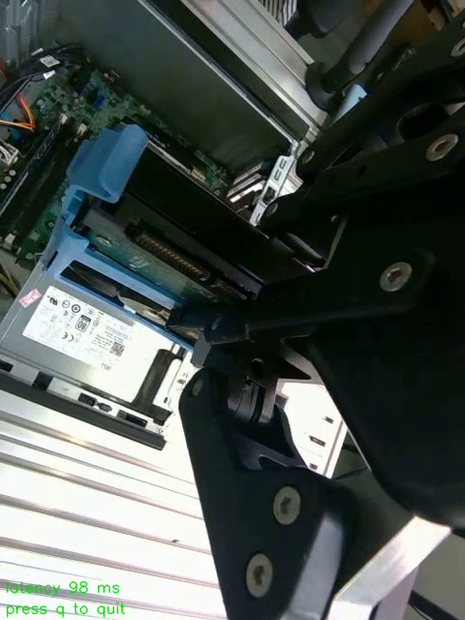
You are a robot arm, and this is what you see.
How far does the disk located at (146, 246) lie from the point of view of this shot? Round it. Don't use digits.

Eleven centimetres.

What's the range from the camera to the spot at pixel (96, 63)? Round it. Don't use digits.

Forty-five centimetres.

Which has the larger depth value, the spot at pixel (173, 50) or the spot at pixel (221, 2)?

The spot at pixel (221, 2).

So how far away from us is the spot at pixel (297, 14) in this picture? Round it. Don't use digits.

Eighty-four centimetres.

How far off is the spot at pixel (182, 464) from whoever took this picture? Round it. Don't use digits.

Fifty-two centimetres.

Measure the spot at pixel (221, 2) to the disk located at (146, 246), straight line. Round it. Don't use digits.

Sixty-three centimetres.

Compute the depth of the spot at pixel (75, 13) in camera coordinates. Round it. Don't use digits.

Thirty-nine centimetres.

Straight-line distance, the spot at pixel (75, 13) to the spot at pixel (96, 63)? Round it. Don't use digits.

Six centimetres.

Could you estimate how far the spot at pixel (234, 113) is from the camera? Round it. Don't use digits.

Forty-two centimetres.

